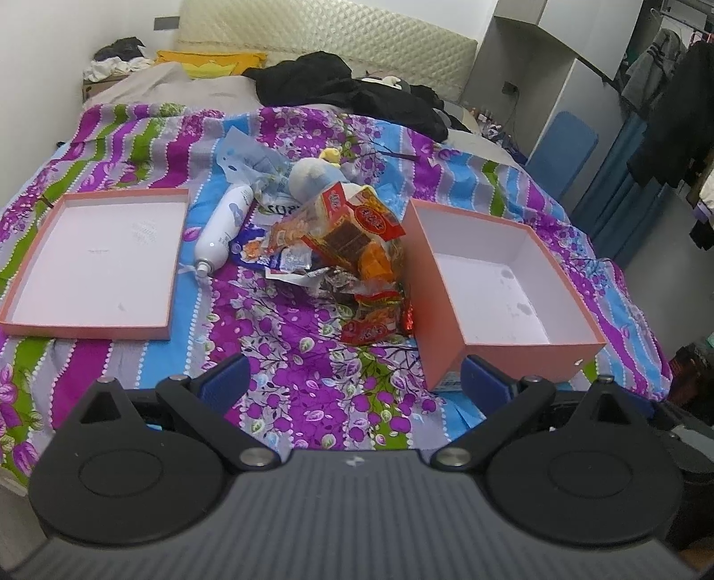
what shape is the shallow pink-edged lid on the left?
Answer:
rectangular
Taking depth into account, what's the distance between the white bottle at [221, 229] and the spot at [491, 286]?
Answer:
54.8 centimetres
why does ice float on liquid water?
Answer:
ice floats because it's less dense than liquid water.
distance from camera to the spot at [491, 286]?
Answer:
68.1 centimetres
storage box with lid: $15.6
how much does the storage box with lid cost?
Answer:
it costs $15.6.
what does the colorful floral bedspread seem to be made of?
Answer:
it looks like it's made of fabric.
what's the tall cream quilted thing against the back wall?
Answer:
headboard
